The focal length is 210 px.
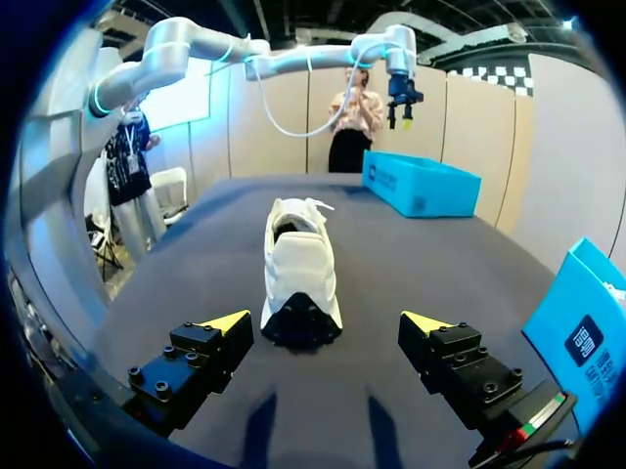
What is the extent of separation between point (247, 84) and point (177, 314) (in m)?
2.020

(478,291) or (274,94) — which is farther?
(274,94)

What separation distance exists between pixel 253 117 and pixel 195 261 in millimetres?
1771

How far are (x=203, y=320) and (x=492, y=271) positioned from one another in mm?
507

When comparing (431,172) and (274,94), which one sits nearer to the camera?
(431,172)

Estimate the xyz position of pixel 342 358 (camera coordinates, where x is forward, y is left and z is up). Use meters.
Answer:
(0.190, -0.017, -0.123)

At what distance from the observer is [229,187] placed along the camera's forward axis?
771mm

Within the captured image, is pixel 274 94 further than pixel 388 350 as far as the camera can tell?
Yes

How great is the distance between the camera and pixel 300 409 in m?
0.136

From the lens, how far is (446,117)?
5.211ft

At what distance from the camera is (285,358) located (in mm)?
186

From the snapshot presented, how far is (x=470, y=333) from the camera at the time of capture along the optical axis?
0.064m

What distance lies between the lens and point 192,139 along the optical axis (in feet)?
4.716

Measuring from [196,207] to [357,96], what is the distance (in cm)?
149.1

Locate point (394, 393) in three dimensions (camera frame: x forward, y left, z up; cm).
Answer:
(15.0, -6.5, -14.8)

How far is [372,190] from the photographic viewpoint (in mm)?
729

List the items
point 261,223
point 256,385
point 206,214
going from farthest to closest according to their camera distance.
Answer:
point 206,214, point 261,223, point 256,385

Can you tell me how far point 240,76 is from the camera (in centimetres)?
134.1

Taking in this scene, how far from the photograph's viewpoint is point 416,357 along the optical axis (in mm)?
82

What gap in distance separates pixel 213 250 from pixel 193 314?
0.161 m

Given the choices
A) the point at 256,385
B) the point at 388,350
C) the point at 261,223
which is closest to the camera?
the point at 256,385

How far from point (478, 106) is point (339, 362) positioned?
2.510 m

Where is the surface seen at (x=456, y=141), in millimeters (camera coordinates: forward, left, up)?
(1678, -1371, 1051)
